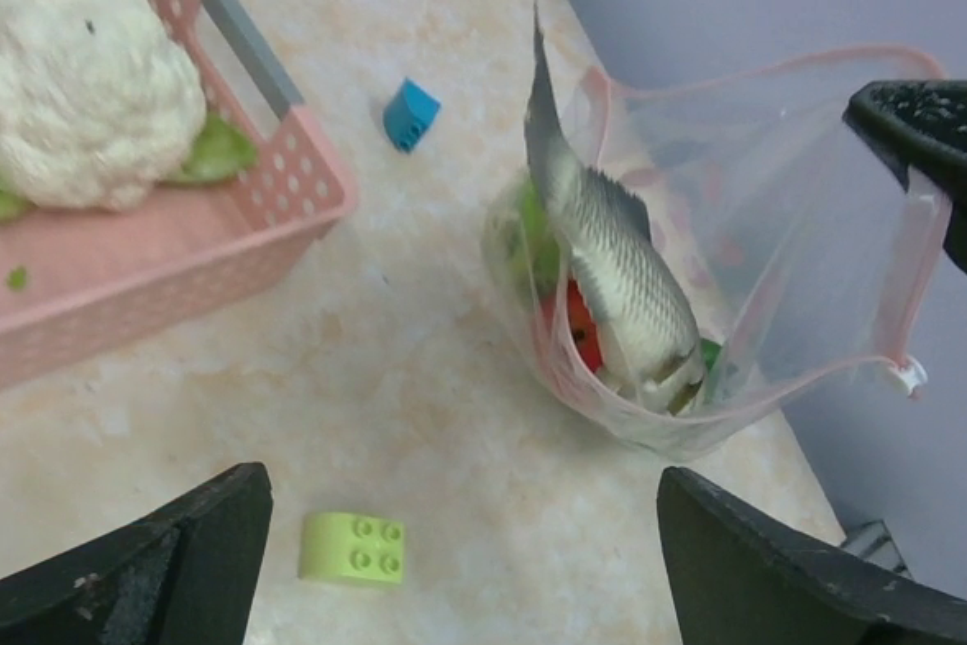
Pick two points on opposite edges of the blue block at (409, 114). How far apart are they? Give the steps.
Actual size ≈ 4.2 cm
Edges: (390, 142), (425, 92)
Apparent size = √((425 - 390)² + (142 - 92)²) = 61 px
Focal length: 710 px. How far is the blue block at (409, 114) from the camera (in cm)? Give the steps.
Distance = focal length × actual size / apparent size = 710 × 4.2 / 61 = 48.9 cm
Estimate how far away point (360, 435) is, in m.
0.402
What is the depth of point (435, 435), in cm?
43.2
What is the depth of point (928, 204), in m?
0.242
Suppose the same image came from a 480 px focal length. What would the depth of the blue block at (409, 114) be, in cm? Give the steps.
Distance = focal length × actual size / apparent size = 480 × 4.2 / 61 = 33.0 cm
